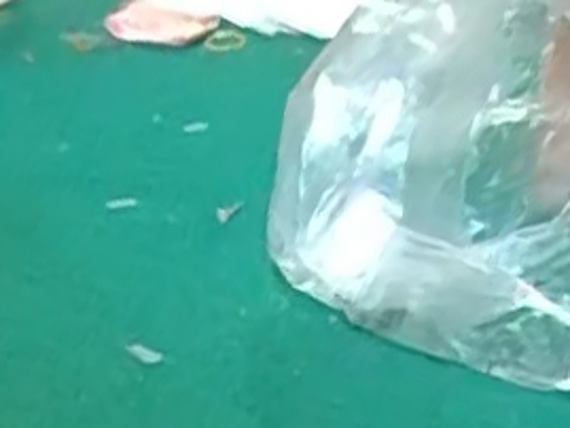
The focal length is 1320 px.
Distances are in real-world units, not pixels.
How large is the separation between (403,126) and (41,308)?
19.7 centimetres

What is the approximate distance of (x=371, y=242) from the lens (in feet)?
1.998

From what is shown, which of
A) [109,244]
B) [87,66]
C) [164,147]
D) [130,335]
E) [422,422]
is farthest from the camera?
[87,66]

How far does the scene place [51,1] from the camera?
111.2 cm

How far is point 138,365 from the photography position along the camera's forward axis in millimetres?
596

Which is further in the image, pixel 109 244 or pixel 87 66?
pixel 87 66

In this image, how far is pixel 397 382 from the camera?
22.72 inches

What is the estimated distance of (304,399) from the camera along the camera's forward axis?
0.564 metres

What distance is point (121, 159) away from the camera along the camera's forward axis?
821 mm

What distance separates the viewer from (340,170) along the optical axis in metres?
0.631

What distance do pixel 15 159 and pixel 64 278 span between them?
19.3 centimetres

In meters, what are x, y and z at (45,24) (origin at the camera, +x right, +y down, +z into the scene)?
(-0.192, -0.152, 1.065)

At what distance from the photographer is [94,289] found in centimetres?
66.3

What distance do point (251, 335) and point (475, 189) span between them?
0.128m

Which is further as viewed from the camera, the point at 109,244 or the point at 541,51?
the point at 109,244

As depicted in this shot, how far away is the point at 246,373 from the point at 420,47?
17.1cm

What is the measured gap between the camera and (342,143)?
63.1 cm

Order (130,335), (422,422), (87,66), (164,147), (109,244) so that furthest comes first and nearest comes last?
1. (87,66)
2. (164,147)
3. (109,244)
4. (130,335)
5. (422,422)

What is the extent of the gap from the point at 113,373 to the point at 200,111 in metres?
0.307

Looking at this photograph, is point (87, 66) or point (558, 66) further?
point (87, 66)

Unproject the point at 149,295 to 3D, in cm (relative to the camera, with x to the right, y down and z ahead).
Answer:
(-6.8, 4.1, 65.7)

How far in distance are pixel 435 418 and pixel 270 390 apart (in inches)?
2.94

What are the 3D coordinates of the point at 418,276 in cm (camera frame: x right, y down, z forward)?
(5.9, 2.8, 58.4)
